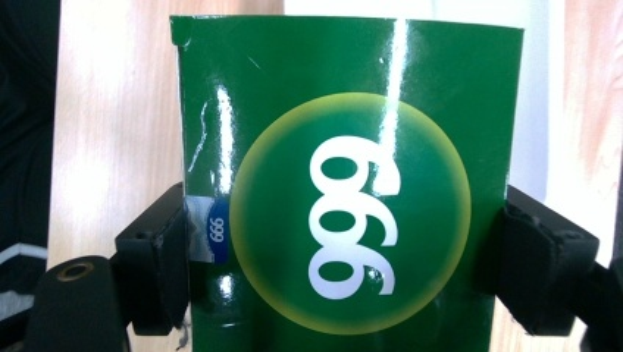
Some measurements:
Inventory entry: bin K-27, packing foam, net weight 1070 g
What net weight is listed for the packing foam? The packing foam's net weight is listed as 1070 g.
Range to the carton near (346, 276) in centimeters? 7.7 centimetres
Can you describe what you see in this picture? A glossy green box printed with 666 inside a yellow-edged ring sits between two black gripper fingers above a light wood-grain surface.
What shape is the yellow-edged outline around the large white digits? A circle.
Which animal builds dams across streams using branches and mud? Beavers build dams across streams using branches and mud.
